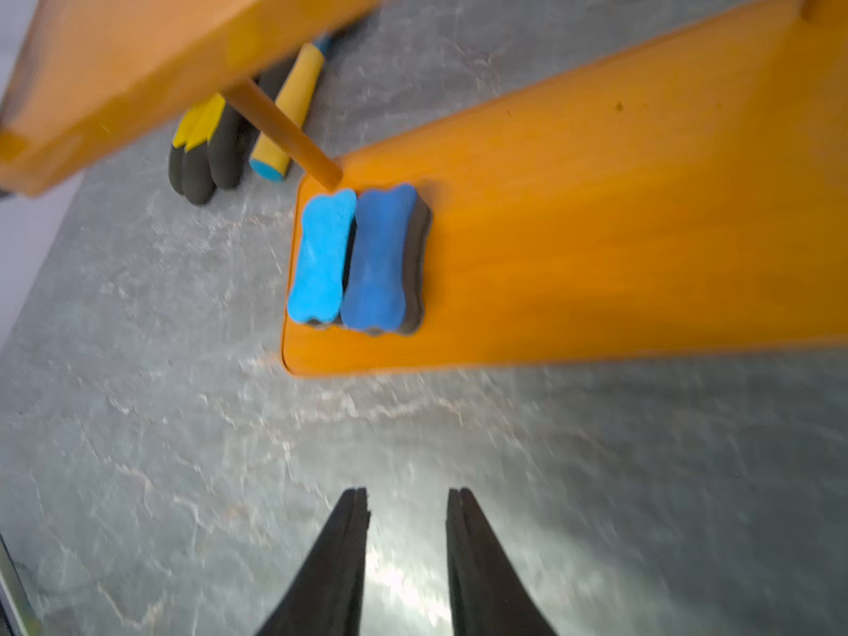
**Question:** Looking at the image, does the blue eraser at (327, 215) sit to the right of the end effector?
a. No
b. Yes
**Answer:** a.

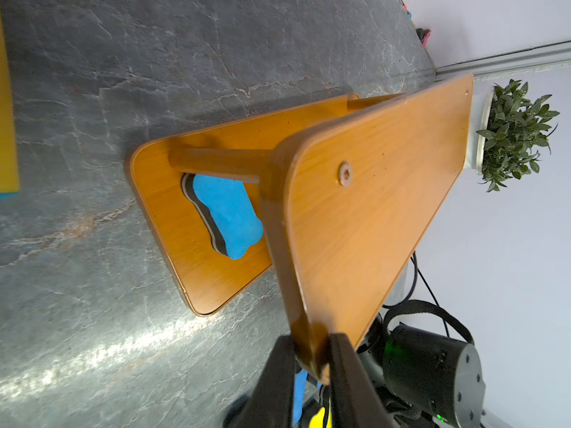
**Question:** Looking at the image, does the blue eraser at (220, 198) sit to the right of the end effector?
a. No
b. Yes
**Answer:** a.

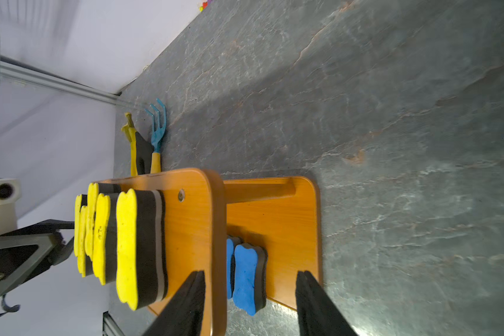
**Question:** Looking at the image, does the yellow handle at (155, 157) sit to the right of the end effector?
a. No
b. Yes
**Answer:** a.

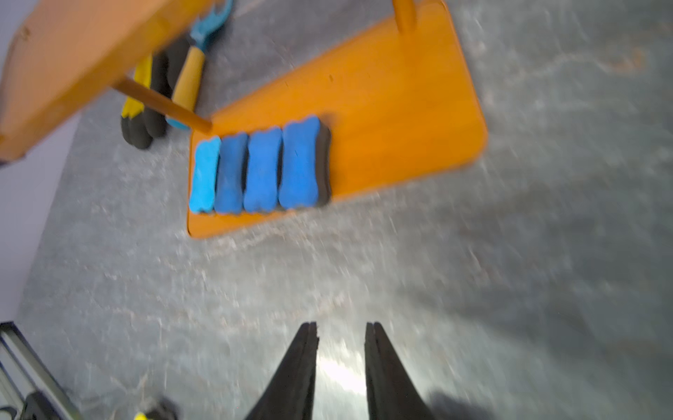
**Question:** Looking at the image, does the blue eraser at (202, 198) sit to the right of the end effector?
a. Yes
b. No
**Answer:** b.

